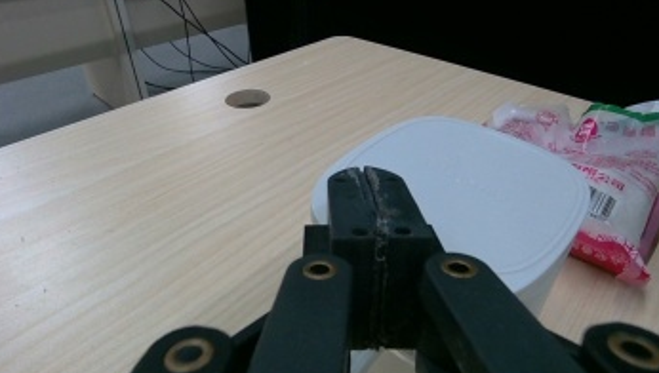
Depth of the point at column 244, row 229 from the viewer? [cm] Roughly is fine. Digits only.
28
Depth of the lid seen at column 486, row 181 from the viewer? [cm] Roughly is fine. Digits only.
14
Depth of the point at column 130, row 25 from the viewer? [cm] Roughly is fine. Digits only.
138
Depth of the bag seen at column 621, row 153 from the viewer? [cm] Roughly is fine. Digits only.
31
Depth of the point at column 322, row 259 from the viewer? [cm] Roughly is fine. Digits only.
8
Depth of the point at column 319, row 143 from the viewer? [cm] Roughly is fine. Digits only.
38
